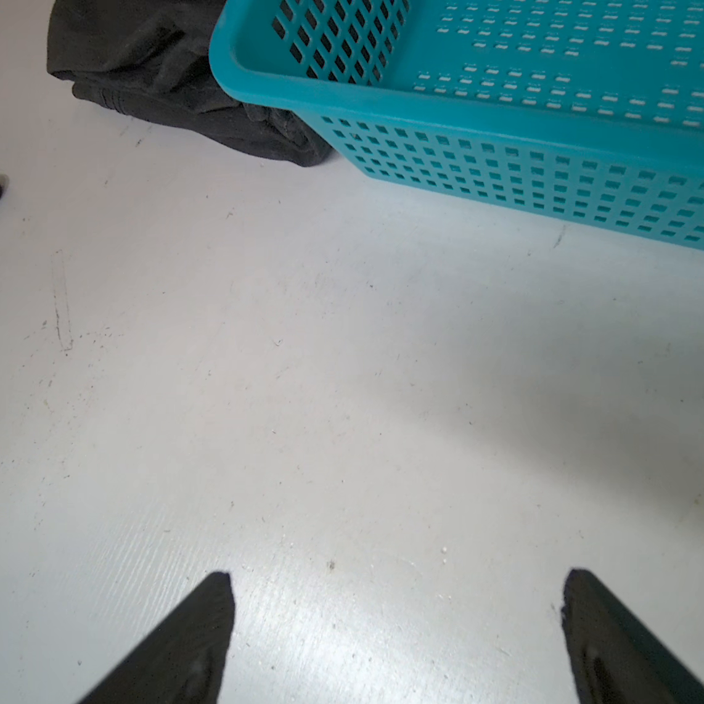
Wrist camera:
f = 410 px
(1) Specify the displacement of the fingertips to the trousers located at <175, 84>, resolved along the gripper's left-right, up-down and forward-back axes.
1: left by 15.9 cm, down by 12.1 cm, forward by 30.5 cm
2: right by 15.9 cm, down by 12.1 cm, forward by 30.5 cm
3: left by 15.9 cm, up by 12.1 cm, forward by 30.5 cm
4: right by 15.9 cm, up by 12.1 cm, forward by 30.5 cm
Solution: 3
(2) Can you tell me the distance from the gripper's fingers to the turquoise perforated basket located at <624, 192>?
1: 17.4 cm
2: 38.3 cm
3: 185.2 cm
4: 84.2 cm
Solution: 1
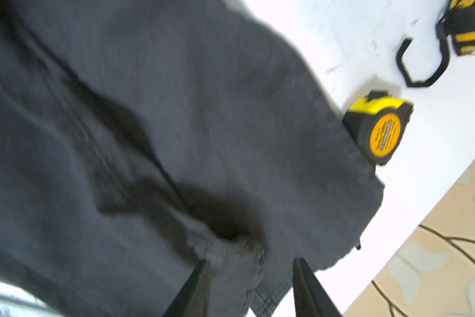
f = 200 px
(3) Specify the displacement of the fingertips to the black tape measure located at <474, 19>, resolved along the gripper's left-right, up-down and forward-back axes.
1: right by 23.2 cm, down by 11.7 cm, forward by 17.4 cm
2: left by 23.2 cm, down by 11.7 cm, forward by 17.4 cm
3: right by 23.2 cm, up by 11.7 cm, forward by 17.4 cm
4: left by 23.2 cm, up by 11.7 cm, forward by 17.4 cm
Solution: 3
